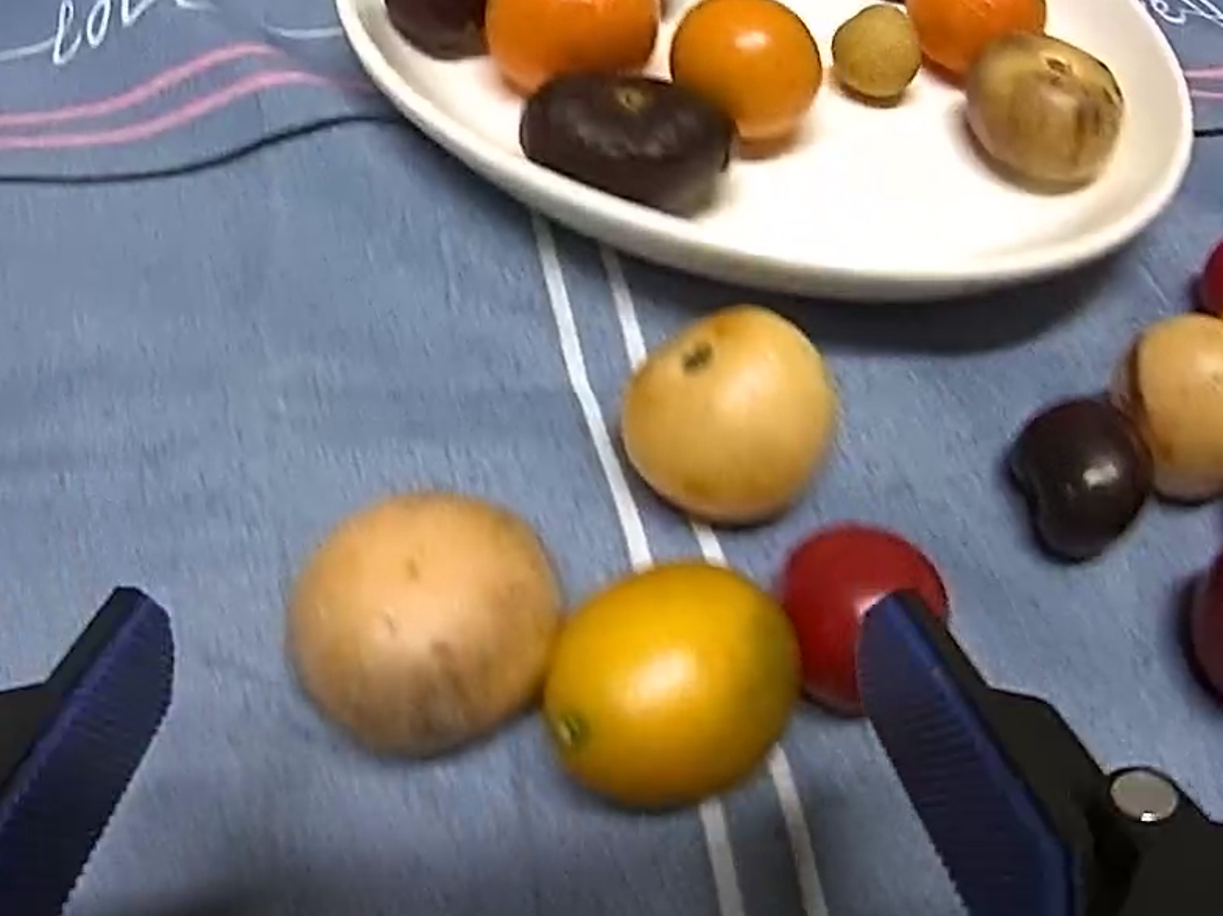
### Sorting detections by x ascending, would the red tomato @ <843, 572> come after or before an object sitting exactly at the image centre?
after

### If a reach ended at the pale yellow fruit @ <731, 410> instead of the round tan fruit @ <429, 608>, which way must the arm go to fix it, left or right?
left

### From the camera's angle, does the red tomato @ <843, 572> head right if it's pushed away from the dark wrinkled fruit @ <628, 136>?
yes

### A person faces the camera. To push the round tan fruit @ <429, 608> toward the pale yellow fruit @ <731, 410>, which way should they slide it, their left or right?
left

